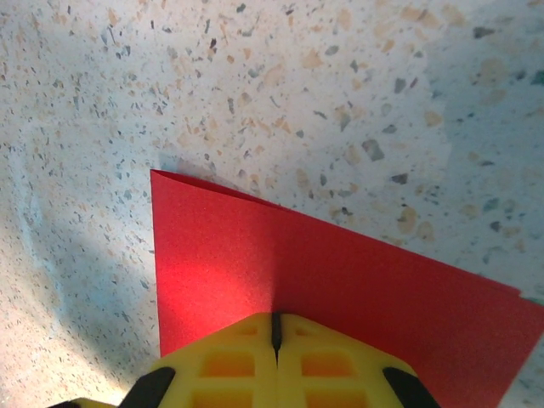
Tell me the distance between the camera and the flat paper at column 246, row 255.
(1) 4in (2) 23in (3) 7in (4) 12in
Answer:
(1) 4in
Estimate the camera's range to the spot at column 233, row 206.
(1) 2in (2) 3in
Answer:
(2) 3in
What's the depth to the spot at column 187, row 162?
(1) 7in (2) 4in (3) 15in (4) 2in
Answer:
(2) 4in
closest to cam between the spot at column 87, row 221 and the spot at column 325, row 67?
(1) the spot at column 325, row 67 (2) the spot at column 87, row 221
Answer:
(1) the spot at column 325, row 67
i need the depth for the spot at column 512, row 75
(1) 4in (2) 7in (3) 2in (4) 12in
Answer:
(3) 2in
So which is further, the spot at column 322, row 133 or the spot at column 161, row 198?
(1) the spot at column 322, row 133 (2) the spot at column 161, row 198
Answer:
(2) the spot at column 161, row 198
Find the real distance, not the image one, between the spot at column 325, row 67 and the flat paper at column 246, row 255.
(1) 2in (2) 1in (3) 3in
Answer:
(1) 2in
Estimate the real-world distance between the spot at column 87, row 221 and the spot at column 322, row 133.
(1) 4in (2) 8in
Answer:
(1) 4in
